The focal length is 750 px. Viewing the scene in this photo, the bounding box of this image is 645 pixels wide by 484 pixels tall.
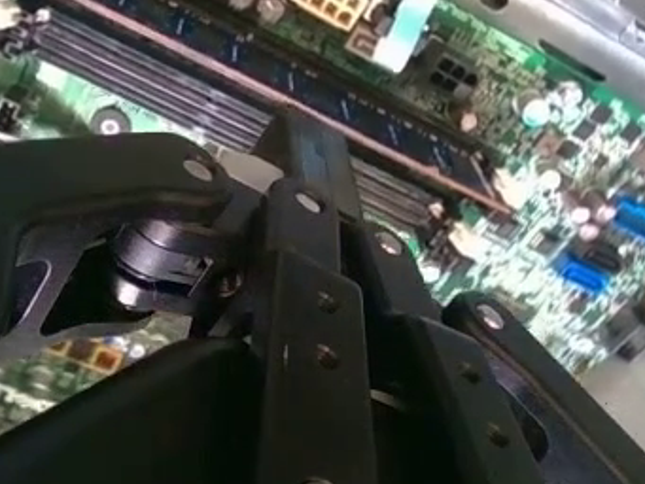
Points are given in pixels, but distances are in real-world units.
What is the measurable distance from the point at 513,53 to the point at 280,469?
0.173 metres

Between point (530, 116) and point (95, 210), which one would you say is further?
point (530, 116)

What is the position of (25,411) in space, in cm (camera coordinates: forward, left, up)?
(27.8, 11.1, -6.3)

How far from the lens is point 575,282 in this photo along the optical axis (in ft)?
0.828

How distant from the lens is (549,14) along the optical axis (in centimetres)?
21.8

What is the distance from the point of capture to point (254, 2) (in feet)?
0.626

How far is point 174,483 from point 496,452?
0.111 ft

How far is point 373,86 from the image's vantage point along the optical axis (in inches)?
8.46

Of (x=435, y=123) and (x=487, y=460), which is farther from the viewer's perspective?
(x=435, y=123)

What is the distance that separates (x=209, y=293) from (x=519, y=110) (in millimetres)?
137

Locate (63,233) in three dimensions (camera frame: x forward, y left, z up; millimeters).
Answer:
(90, 32, 1)

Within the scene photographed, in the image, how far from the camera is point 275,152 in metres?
0.150

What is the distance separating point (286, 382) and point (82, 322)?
0.038 m

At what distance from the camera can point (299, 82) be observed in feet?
0.626

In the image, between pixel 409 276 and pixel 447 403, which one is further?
pixel 409 276

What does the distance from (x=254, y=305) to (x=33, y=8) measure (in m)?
0.133

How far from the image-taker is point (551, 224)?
0.810 ft

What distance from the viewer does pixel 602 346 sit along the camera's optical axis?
27.2 cm

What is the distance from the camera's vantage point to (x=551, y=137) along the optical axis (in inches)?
8.90

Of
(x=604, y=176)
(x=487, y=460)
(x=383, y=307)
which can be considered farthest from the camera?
(x=604, y=176)

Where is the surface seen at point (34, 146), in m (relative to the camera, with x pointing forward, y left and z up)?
(0.094, 0.037, 0.012)

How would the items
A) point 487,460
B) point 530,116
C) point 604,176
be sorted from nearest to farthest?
point 487,460, point 530,116, point 604,176

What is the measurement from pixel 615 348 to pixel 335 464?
220 millimetres
